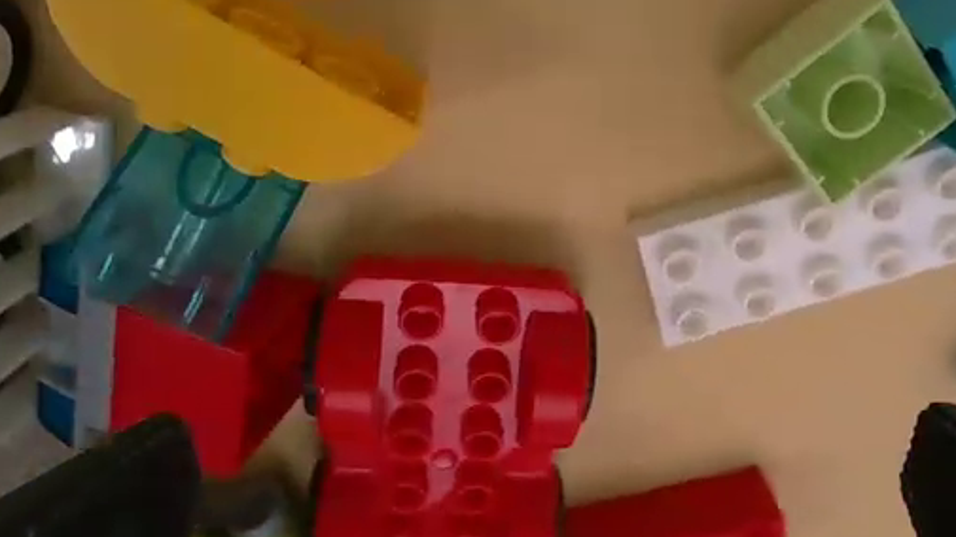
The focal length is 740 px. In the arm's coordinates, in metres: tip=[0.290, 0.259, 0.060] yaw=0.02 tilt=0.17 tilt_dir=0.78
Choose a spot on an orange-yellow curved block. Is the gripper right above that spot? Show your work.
Orange-yellow curved block: pixel (235, 53)
Where the gripper would land: (509, 208)
Gap right in the image ≈ -0.047 m
Gap up in the image ≈ 0.044 m
Image right, in the arm's axes = (cos(yaw), sin(yaw)) = (cos(0.02), sin(0.02)) = (1.000, 0.020)
Image up, in the arm's axes = (-sin(yaw), cos(yaw)) = (-0.020, 1.000)
Move = gap right × image right + gap up × image up = -0.047 × (1.000, 0.020) + 0.044 × (-0.020, 1.000) = (-0.048, 0.043) m
Target = tip + move = (0.290, 0.259) + (-0.048, 0.043) = (0.242, 0.302) m
Distance to move = √((-0.048)² + 0.043²) = 0.064 m
Lined up (within 0.02 m)? 0.064 ≥ 0.02, so no
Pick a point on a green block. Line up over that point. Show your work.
Green block: pixel (852, 91)
Where the gripper would land: (509, 208)
Gap right in the image ≈ 0.070 m
Gap up in the image ≈ 0.032 m
Image right, in the arm's axes = (cos(yaw), sin(yaw)) = (cos(0.02), sin(0.02)) = (1.000, 0.020)
Image up, in the arm's axes = (-sin(yaw), cos(yaw)) = (-0.020, 1.000)
Move = gap right × image right + gap up × image up = 0.070 × (1.000, 0.020) + 0.032 × (-0.020, 1.000) = (0.069, 0.033) m
Target = tip + move = (0.290, 0.259) + (0.069, 0.033) = (0.359, 0.292) m
Distance to move = √(0.069² + 0.033²) = 0.076 m
Lined up to begin with (within 0.02 m)? 0.076 ≥ 0.02, so no
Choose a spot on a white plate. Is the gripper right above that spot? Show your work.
White plate: pixel (839, 242)
Where the gripper would land: (509, 208)
Gap right in the image ≈ 0.078 m
Gap up in the image ≈ -0.008 m
Image right, in the arm's axes = (cos(yaw), sin(yaw)) = (cos(0.02), sin(0.02)) = (1.000, 0.020)
Image up, in the arm's axes = (-sin(yaw), cos(yaw)) = (-0.020, 1.000)
Move = gap right × image right + gap up × image up = 0.078 × (1.000, 0.020) + (-0.008) × (-0.020, 1.000) = (0.078, -0.006) m
Target = tip + move = (0.290, 0.259) + (0.078, -0.006) = (0.368, 0.253) m
Distance to move = √(0.078² + (-0.006)²) = 0.078 m
Lined up (within 0.02 m)? 0.078 ≥ 0.02, so no
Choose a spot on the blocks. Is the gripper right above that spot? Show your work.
Blocks: pixel (546, 519)
Where the gripper would land: (509, 208)
Gap right in the image ≈ 0.006 m
Gap up in the image ≈ -0.073 m
Image right, in the arm's axes = (cos(yaw), sin(yaw)) = (cos(0.02), sin(0.02)) = (1.000, 0.020)
Image up, in the arm's axes = (-sin(yaw), cos(yaw)) = (-0.020, 1.000)
Move = gap right × image right + gap up × image up = 0.006 × (1.000, 0.020) + (-0.073) × (-0.020, 1.000) = (0.007, -0.073) m
Target = tip + move = (0.290, 0.259) + (0.007, -0.073) = (0.297, 0.186) m
Distance to move = √(0.007² + (-0.073)²) = 0.073 m
Lined up (within 0.02 m)? 0.073 ≥ 0.02, so no
